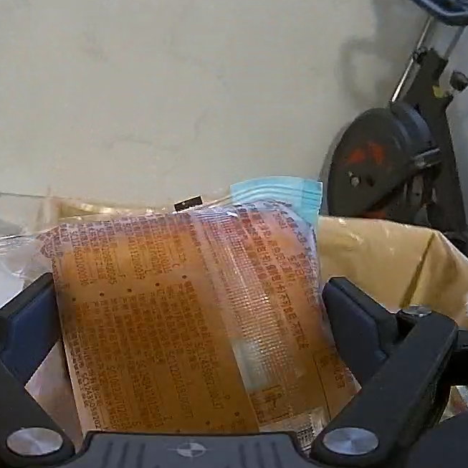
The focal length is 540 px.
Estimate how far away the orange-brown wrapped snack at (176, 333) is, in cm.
13.2
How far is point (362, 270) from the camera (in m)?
0.368
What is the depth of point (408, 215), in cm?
131.9
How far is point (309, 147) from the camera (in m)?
1.794
